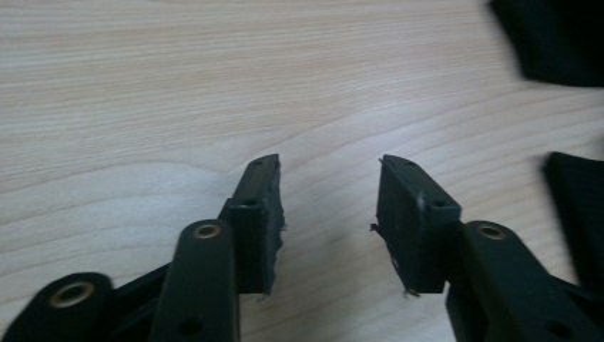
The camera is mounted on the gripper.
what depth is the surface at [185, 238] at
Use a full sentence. Seen from the camera, the surface at [185, 238] lies at a depth of 2.6 inches.
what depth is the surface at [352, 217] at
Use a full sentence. Seen from the camera, the surface at [352, 217] lies at a depth of 4.8 inches.
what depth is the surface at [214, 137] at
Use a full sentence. Seen from the camera, the surface at [214, 137] lies at a depth of 5.2 inches.
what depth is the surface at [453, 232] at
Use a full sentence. Seen from the camera, the surface at [453, 232] lies at a depth of 2.9 inches.
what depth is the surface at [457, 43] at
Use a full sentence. Seen from the camera, the surface at [457, 43] lies at a depth of 6.9 inches.
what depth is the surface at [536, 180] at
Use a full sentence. Seen from the camera, the surface at [536, 180] lies at a depth of 5.5 inches.
